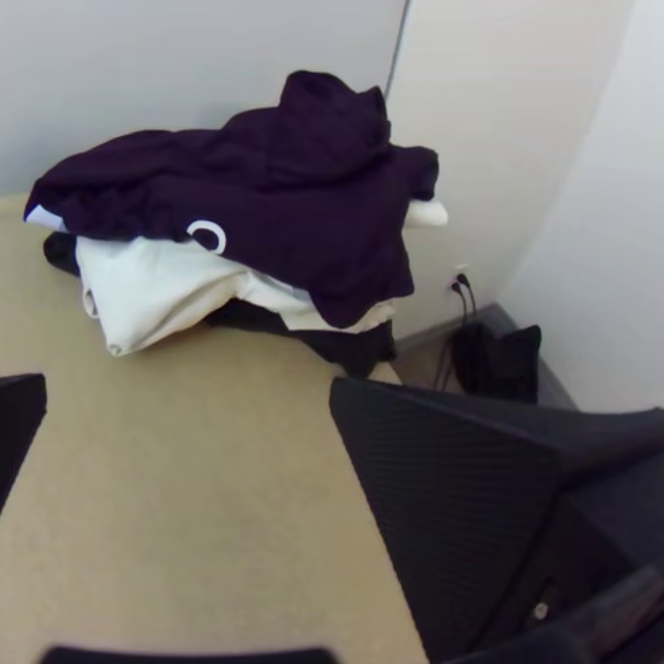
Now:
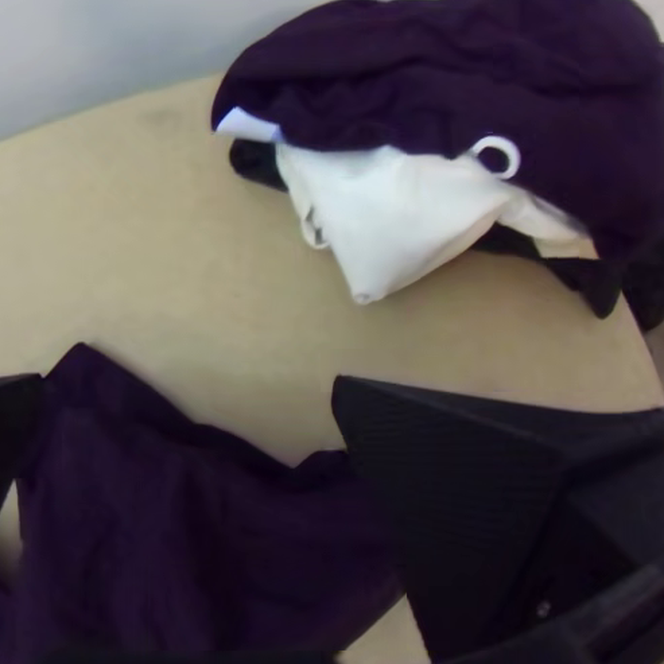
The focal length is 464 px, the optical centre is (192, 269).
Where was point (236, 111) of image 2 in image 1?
[38, 207]
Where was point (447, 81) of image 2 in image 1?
[179, 184]
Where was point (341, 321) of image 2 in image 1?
[106, 373]
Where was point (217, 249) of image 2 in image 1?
[22, 315]
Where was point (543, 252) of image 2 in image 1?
[289, 326]
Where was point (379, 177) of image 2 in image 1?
[128, 255]
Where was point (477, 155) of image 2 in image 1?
[193, 236]
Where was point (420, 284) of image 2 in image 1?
[178, 352]
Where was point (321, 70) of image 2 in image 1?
[99, 179]
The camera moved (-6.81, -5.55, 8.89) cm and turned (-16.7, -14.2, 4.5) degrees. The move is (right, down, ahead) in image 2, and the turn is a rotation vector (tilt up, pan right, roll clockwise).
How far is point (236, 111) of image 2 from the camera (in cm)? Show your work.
Match in image 1: (38, 207)
Lens distortion: too large to triangulate
Depth ≈ 25.6 cm
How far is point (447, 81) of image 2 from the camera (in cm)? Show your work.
Match in image 1: (179, 184)
Lens distortion: too large to triangulate
Depth ≈ 18.9 cm
